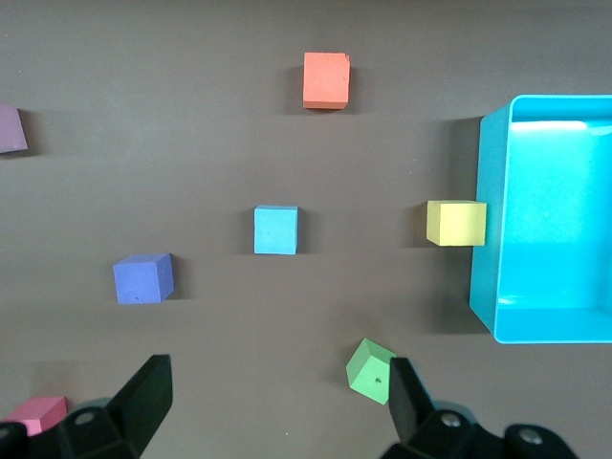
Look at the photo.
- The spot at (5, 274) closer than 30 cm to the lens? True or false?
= False
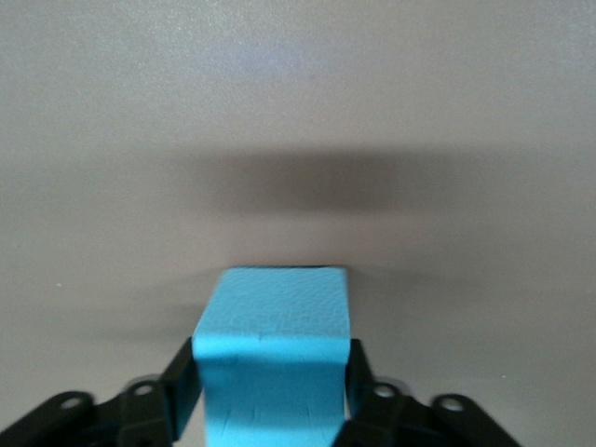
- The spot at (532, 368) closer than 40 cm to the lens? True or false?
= True
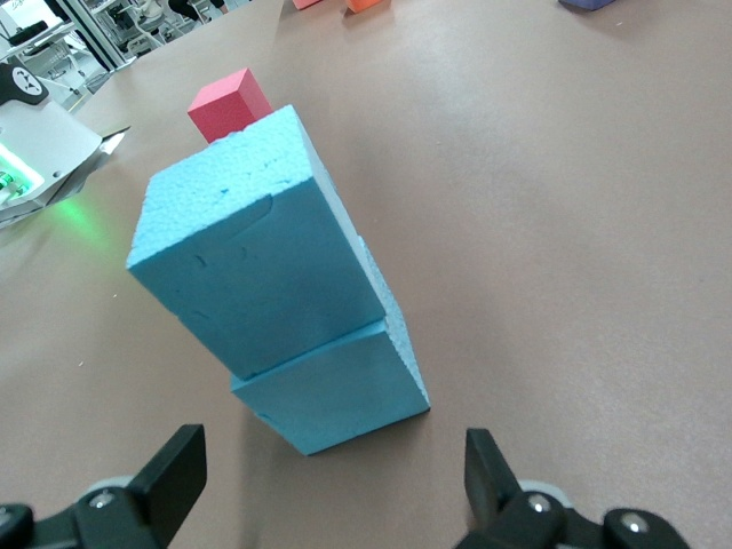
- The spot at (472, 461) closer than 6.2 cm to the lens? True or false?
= False
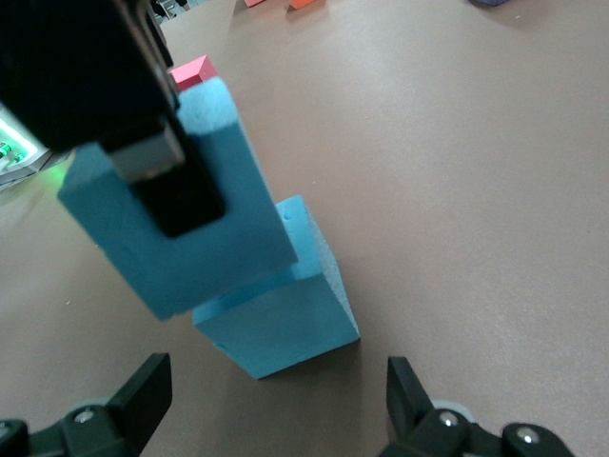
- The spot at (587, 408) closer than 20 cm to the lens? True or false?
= True
